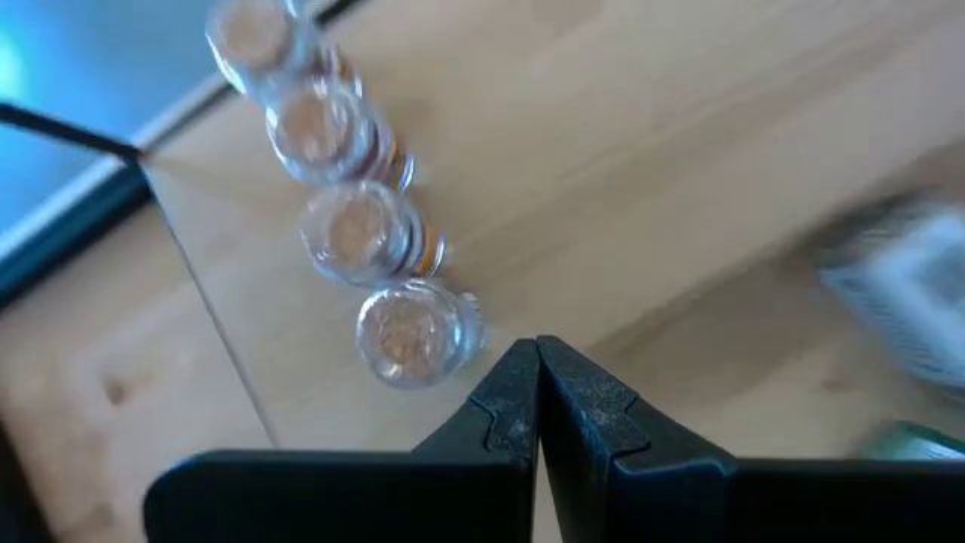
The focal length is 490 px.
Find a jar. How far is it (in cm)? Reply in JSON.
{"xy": [419, 334], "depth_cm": 16.3}
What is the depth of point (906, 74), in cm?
19.4
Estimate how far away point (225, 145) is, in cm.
24.5
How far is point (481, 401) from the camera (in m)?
0.073
